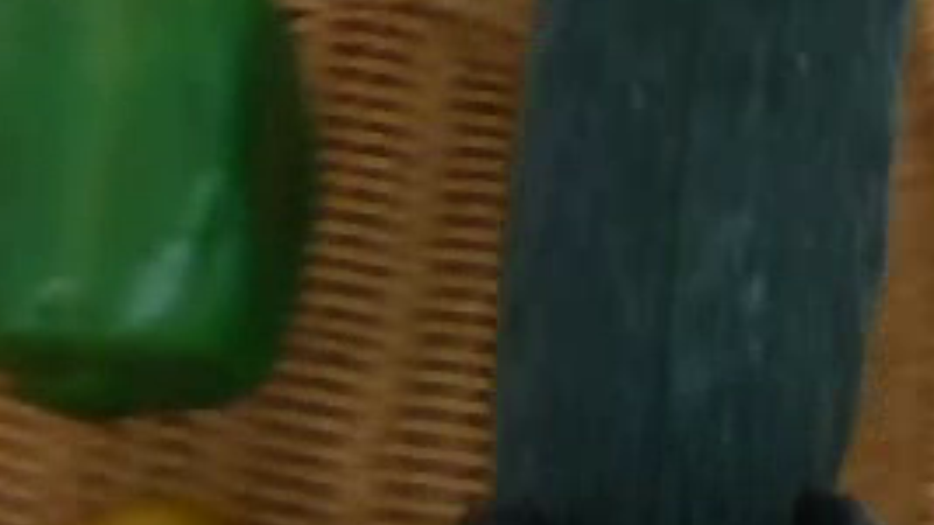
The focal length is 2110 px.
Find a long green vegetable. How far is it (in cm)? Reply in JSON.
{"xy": [697, 229], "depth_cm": 18.7}
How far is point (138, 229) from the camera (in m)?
0.347
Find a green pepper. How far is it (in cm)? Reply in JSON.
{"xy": [124, 134], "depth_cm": 35.0}
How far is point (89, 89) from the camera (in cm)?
35.2
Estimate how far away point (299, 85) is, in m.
0.373
